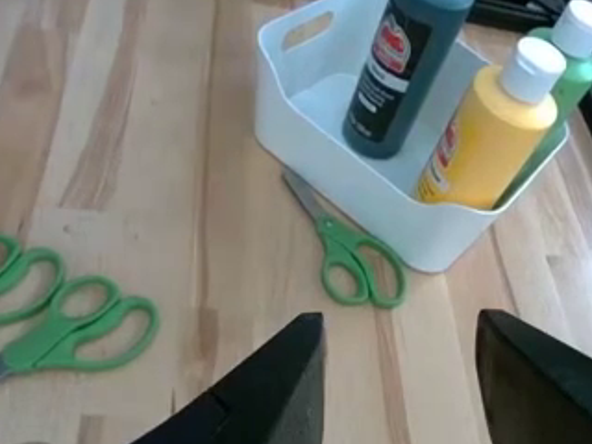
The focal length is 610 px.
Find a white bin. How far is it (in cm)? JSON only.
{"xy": [308, 73], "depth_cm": 47.0}
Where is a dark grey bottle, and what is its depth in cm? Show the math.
Pixel: (430, 2)
Endpoints: (378, 31), (441, 63)
Apparent size = sqrt((441 - 378)**2 + (63 - 31)**2) = 71 px
True size ~ 4.5 cm
Depth = focal length * true size / apparent size = 610 * 4.5 / 71 = 38.7 cm
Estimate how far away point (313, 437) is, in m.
0.089
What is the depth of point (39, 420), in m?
0.295
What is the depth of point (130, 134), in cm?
41.4
